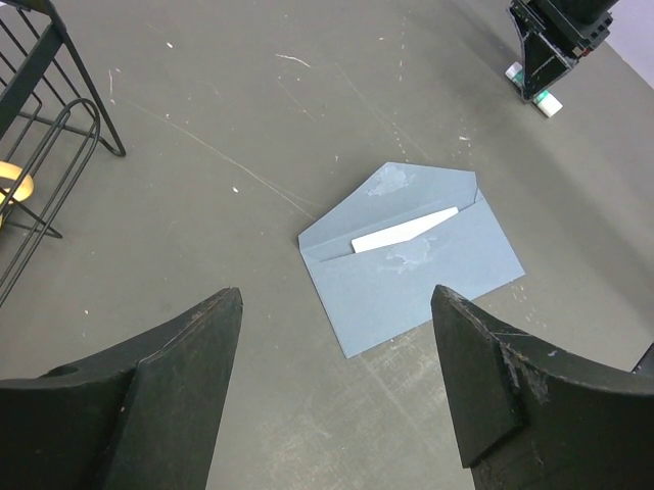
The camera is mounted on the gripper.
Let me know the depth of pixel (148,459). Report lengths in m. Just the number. 0.078
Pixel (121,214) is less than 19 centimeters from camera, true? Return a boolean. False
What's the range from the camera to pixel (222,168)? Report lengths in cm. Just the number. 40.0
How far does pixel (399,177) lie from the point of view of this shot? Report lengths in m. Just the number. 0.403
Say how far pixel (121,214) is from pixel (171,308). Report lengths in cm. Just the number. 10.0
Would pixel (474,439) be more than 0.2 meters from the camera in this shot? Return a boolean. False
